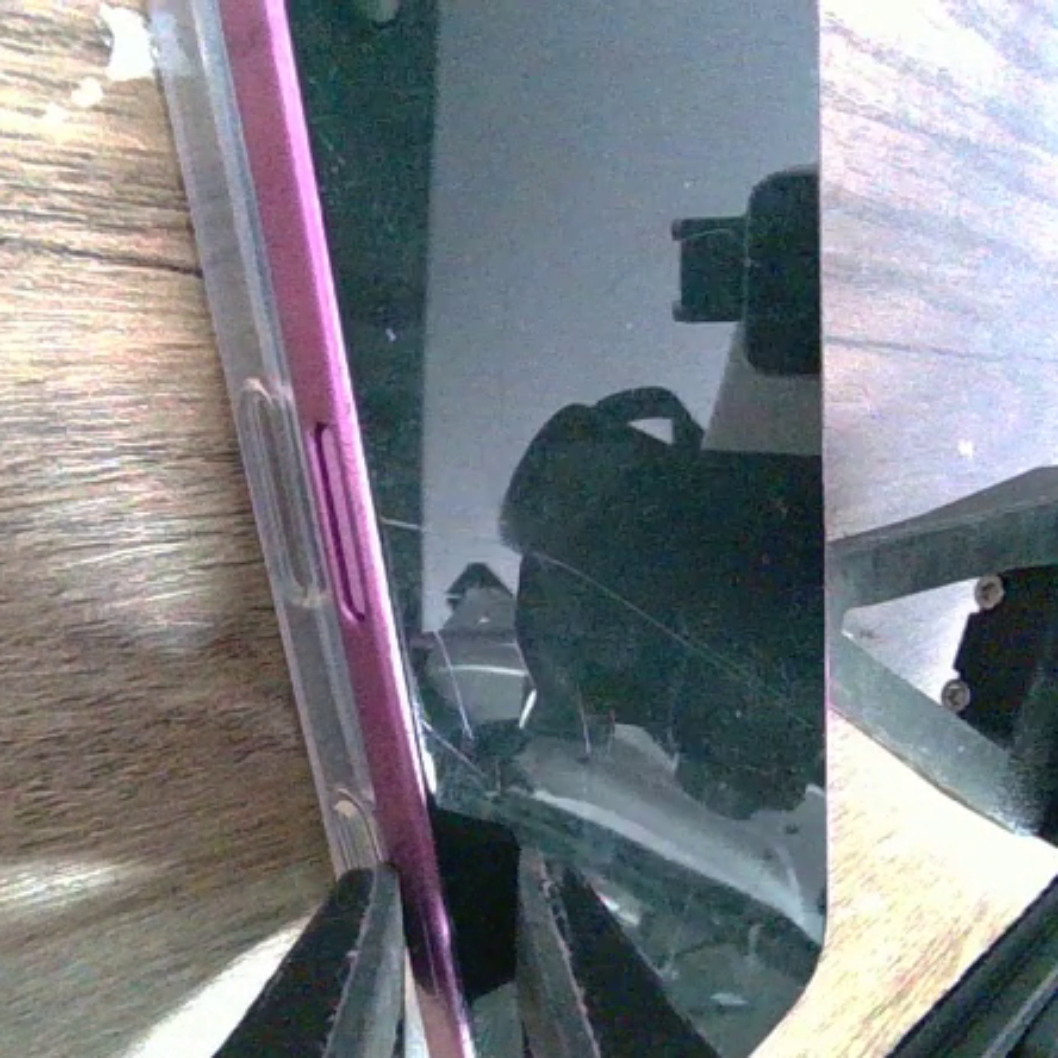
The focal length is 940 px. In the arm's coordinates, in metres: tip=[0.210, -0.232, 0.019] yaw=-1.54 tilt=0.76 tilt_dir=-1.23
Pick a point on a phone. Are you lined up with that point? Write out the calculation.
Phone: pixel (508, 237)
Spot straight below the gripper: (458, 920)
Gap right in the image ≈ 0.005 m
Gap up in the image ≈ 0.066 m
Image right, in the arm's axes = (cos(yaw), sin(yaw)) = (cos(-1.54), sin(-1.54)) = (0.031, -1.000)
Image up, in the arm's axes = (-sin(yaw), cos(yaw)) = (1.000, 0.031)
Move = gap right · image right + gap up · image up = 0.005 · (0.031, -1.000) + 0.066 · (1.000, 0.031) = (0.066, -0.003) m
Goal = tip + move = (0.210, -0.232) + (0.066, -0.003) = (0.276, -0.235) m
Length of the move = √(0.066² + (-0.003)²) = 0.066 m
Lined up (within 0.02 m)? 0.066 ≥ 0.02, so no
